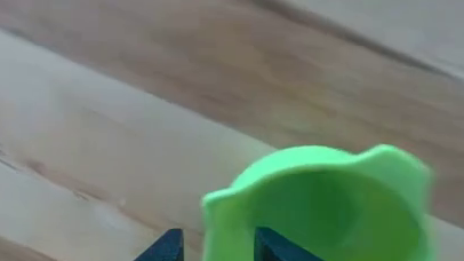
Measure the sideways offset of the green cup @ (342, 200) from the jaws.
right by 43 mm
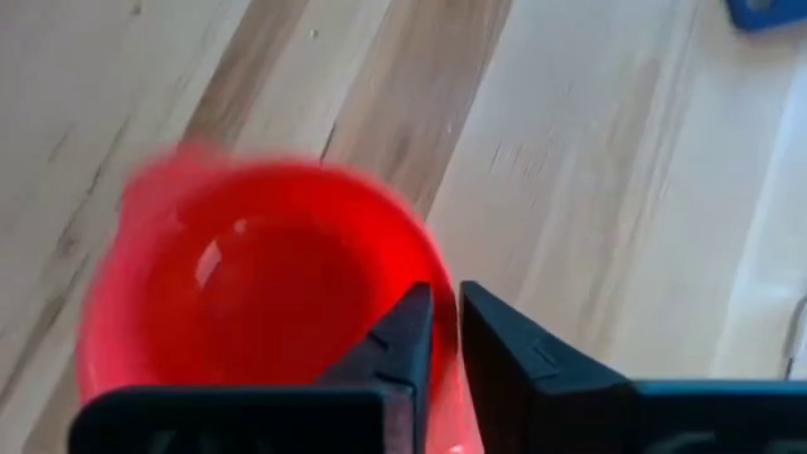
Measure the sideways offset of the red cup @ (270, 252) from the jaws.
left by 53 mm
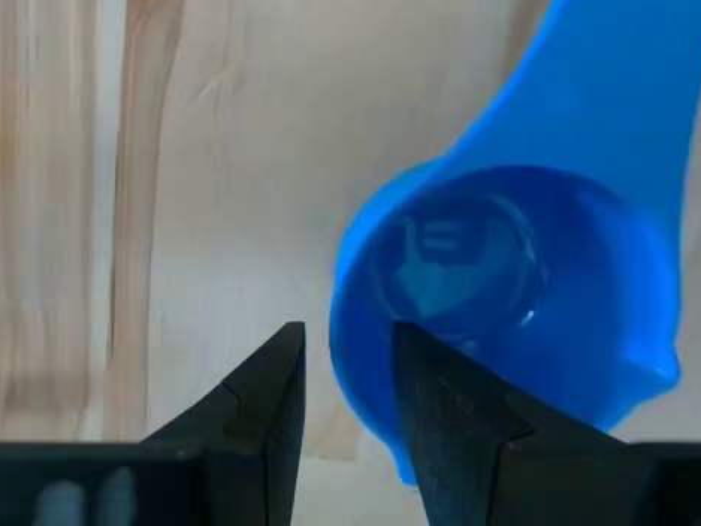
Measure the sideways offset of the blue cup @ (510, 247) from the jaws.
right by 49 mm
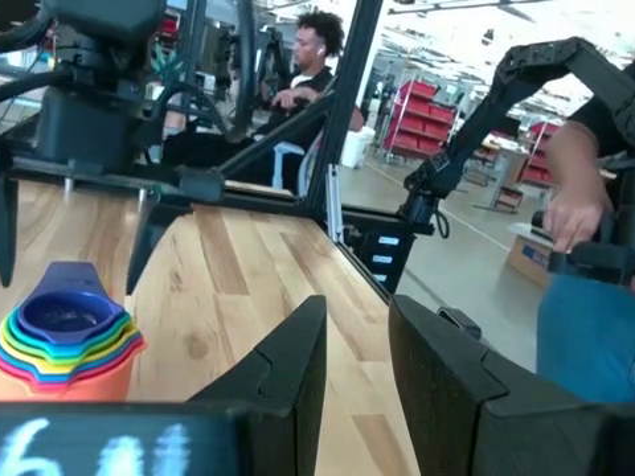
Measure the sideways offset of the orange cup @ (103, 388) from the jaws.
left by 144 mm
